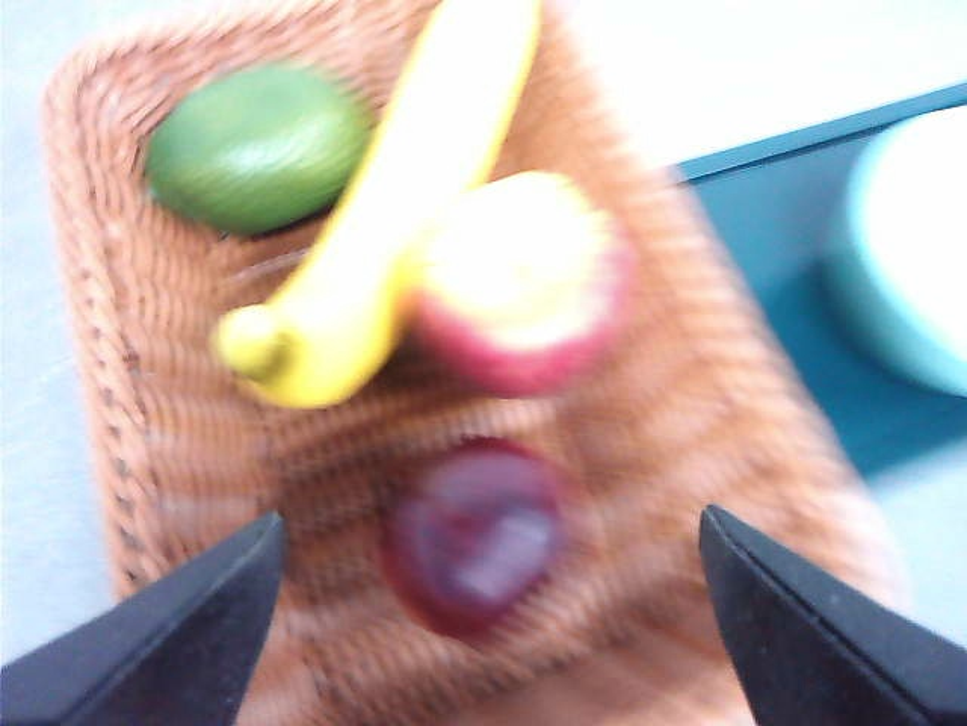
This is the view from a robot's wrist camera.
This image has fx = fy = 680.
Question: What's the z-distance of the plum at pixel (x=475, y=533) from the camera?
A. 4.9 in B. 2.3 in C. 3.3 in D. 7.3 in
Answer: D.

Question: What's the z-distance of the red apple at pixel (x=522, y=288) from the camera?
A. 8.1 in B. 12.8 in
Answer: A.

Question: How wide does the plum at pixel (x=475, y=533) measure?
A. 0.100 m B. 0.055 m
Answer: B.

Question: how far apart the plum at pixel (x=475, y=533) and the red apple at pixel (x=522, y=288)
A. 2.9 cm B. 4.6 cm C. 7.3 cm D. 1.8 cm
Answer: C.

